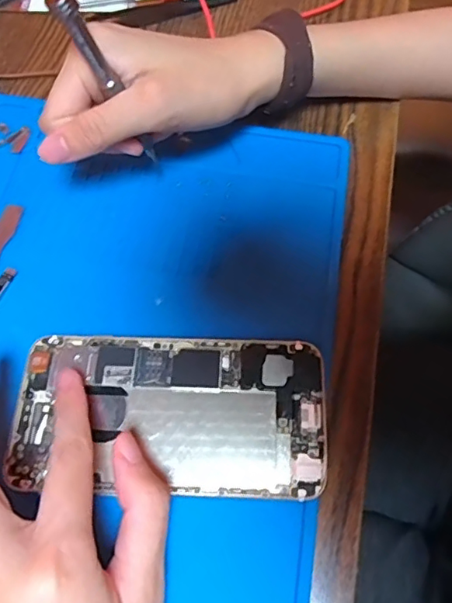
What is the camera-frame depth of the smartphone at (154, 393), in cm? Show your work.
Edge pixels: (14, 411), (324, 422)
Real size across the view ≈ 13.9 cm
Size in pixels = √((324 − 14)² + (422 − 411)²) = 310 px
Focal length ≈ 520 px
Depth = focal length × real size ÷ size in pixels = 520 × 13.9 ÷ 310 = 23.3 cm
